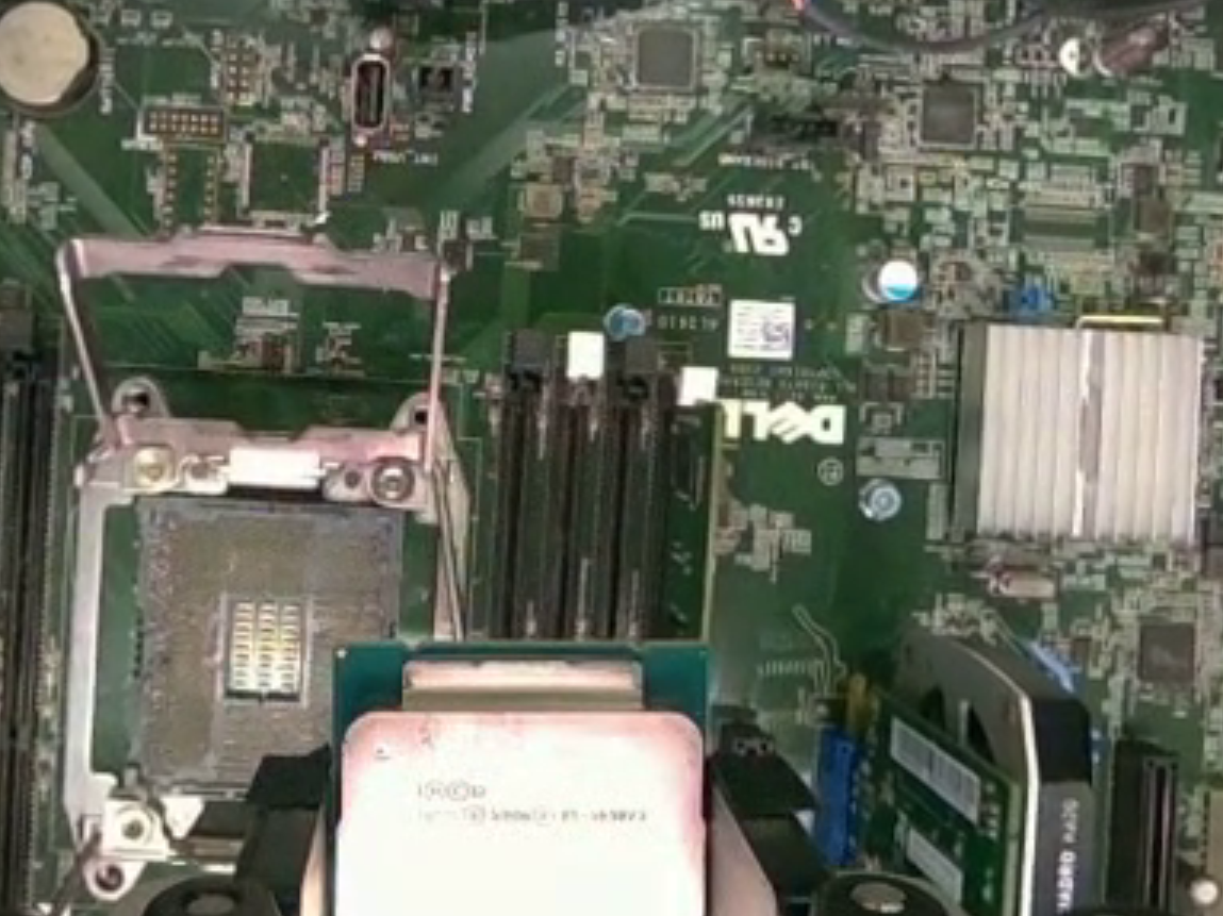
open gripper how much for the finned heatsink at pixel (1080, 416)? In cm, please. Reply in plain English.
The estimated width of the finned heatsink at pixel (1080, 416) is 4.7 centimetres.
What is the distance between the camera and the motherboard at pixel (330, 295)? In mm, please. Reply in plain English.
Looking through the camera, the motherboard at pixel (330, 295) is about 254 millimetres away.
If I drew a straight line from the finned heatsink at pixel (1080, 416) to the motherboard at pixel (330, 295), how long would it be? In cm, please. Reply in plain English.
The estimated distance from the motherboard at pixel (330, 295) to the finned heatsink at pixel (1080, 416) is 15.1 centimetres.
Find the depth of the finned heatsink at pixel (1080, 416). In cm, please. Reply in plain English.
Looking through the camera, the finned heatsink at pixel (1080, 416) is about 24.8 centimetres away.
